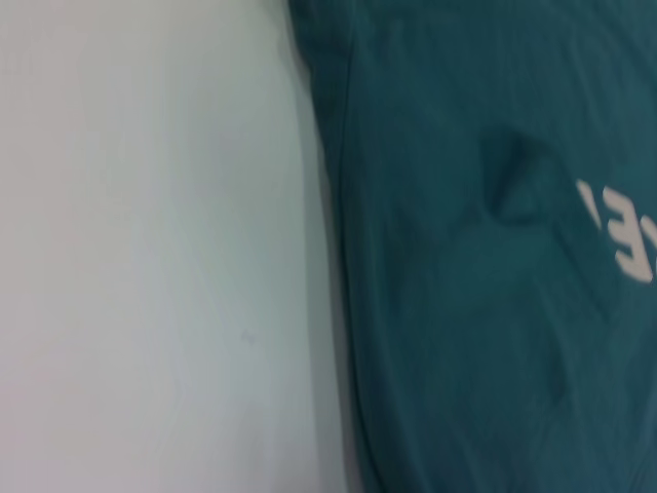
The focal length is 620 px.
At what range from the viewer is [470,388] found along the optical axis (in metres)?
0.246

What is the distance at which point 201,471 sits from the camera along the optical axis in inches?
7.21

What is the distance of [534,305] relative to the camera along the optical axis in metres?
0.286

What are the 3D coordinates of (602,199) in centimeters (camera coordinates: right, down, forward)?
(16.0, -2.9, 36.2)

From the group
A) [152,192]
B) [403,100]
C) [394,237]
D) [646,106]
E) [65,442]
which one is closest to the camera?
[65,442]

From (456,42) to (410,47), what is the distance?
0.129 ft

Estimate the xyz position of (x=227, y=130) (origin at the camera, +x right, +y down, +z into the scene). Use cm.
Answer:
(-3.5, -4.4, 23.2)

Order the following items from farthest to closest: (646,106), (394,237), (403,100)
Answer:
(646,106), (403,100), (394,237)

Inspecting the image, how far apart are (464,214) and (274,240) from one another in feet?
0.320

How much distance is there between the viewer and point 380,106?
0.270m

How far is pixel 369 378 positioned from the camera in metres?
0.219

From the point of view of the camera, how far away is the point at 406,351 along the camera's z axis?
233 mm

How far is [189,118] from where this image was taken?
0.735 ft

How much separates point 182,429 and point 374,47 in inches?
7.56

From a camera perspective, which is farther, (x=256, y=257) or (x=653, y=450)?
(x=653, y=450)

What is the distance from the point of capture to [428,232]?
10.30 inches

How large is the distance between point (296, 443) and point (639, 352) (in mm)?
212

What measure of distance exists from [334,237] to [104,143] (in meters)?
0.090

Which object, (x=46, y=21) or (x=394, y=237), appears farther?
(x=394, y=237)

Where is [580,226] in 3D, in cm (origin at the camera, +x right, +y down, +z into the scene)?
(13.3, -1.2, 32.4)

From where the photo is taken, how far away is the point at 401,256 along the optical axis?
0.813 feet

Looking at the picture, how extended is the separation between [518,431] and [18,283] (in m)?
0.192

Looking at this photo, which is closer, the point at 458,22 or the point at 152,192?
the point at 152,192
